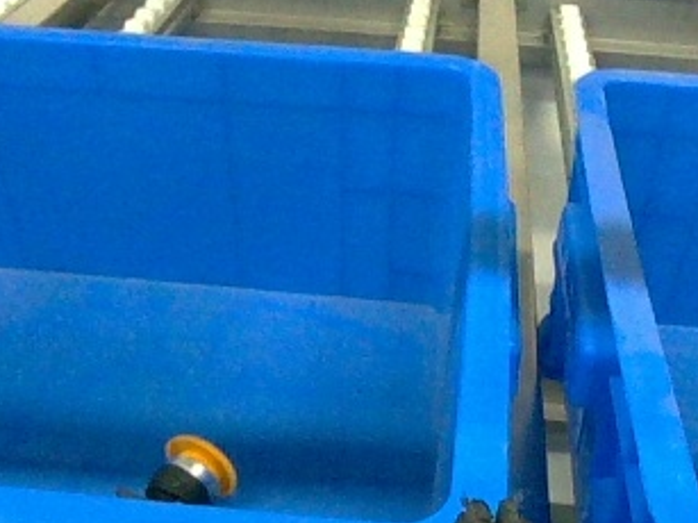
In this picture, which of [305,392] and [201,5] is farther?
[201,5]

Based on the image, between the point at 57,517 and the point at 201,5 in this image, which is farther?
the point at 201,5

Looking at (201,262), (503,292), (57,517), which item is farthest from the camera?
(201,262)

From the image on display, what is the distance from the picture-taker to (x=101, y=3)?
1.062 meters

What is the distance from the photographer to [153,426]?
495mm

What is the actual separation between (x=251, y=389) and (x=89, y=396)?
8.9cm

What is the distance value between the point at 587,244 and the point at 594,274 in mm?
26

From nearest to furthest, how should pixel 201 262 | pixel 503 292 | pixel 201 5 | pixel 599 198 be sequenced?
pixel 503 292, pixel 599 198, pixel 201 262, pixel 201 5

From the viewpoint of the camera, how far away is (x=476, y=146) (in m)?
0.411

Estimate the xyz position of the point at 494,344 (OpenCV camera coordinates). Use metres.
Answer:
(0.047, 0.027, 0.295)

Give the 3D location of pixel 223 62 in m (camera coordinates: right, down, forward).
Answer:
(-0.066, -0.105, 0.497)

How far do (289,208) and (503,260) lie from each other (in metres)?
0.225

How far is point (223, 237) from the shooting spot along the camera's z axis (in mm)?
561

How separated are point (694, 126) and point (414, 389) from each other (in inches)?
8.18

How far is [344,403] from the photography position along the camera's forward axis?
1.652ft

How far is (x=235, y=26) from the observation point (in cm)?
111.9

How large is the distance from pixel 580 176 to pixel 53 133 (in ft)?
0.984

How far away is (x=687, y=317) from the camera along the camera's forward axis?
0.552 m

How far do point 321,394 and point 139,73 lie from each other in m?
0.200

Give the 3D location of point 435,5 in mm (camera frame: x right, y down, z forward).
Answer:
(100, -294, 1072)

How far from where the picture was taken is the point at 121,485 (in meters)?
0.463

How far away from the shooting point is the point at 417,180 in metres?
0.519

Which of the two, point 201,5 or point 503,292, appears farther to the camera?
point 201,5
